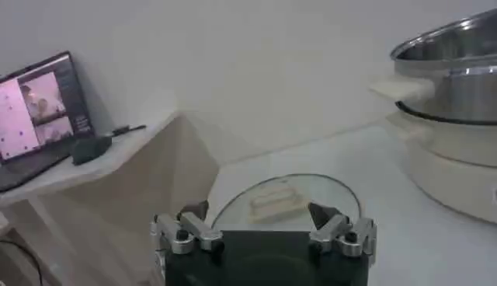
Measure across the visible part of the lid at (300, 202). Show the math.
Real size: about 27.3 cm
Endpoints: (229, 202), (358, 202)
Size in pixels = 358 - 229 = 129 px
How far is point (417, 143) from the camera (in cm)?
33.3
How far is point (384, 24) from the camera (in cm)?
60.1
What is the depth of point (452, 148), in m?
0.314
